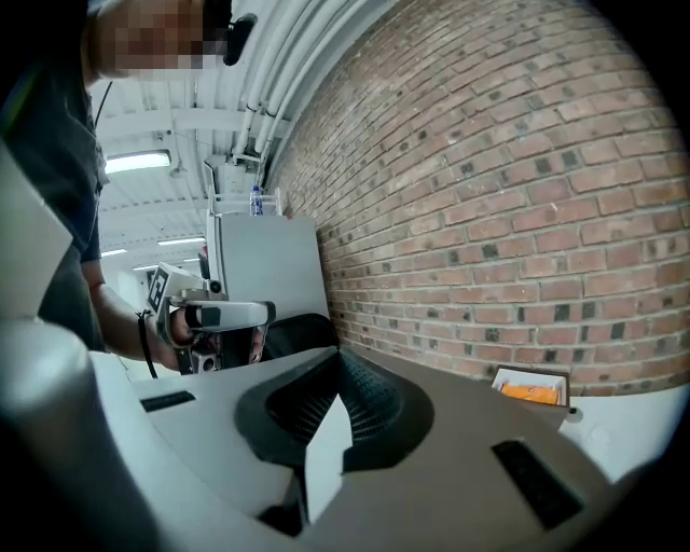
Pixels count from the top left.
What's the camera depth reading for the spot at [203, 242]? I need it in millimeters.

Looks like 3412 mm.

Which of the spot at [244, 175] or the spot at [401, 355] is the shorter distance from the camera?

The spot at [401, 355] is closer.

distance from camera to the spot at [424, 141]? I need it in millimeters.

Roughly 424 mm.

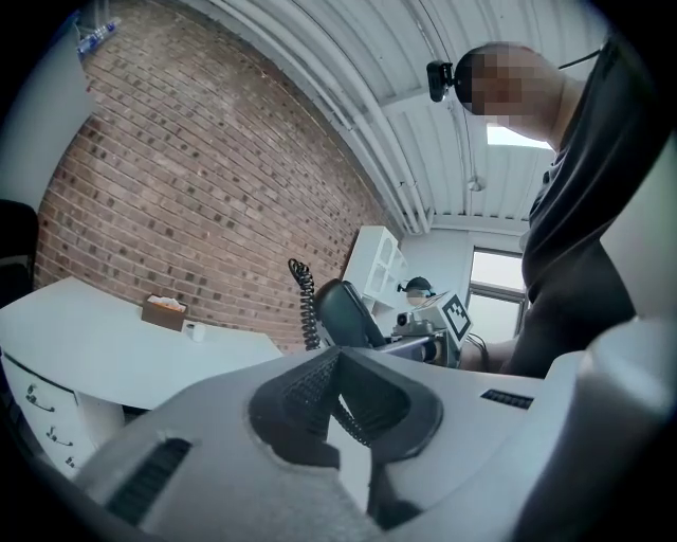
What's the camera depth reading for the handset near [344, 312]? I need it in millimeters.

Looks like 170 mm.

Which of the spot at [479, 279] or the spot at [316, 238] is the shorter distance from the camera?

The spot at [316, 238] is closer.

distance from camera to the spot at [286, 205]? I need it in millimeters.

Roughly 1053 mm.

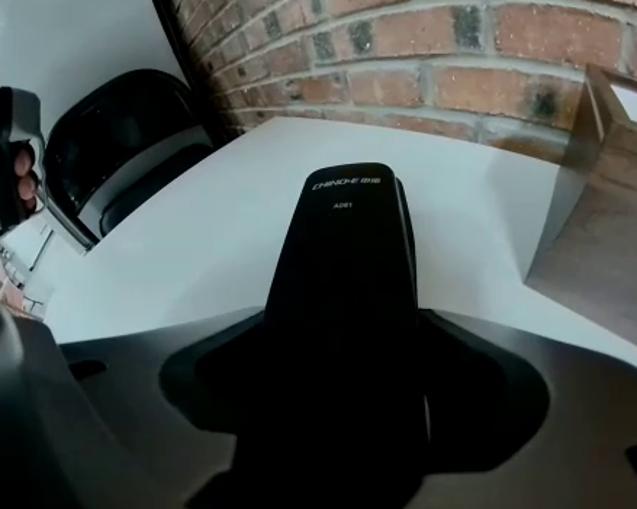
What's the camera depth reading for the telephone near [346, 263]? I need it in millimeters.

Looks like 100 mm.

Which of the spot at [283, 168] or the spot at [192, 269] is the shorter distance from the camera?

The spot at [192, 269] is closer.

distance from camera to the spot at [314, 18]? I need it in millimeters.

Roughly 180 mm.

